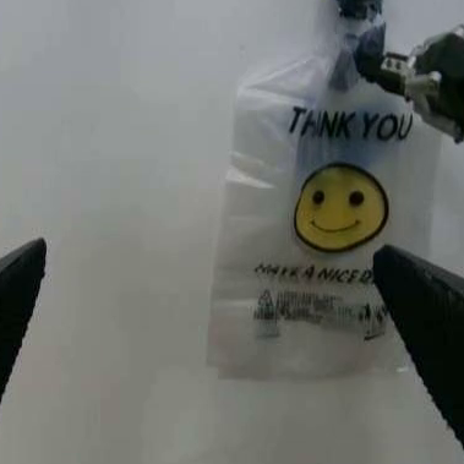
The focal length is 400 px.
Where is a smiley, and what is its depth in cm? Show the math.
Position in the image: (343, 203)
Endpoints: (300, 196), (385, 224)
Size in the image = sqrt((385 - 300)^2 + (224 - 196)^2) = 89 px
Actual size: about 11.8 cm
Depth = focal length * actual size / size in the image = 400 * 11.8 / 89 = 53.0 cm
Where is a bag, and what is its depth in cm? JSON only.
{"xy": [329, 180], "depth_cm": 48.7}
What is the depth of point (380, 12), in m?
0.458
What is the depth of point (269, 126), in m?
0.478
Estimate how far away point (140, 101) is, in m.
0.475
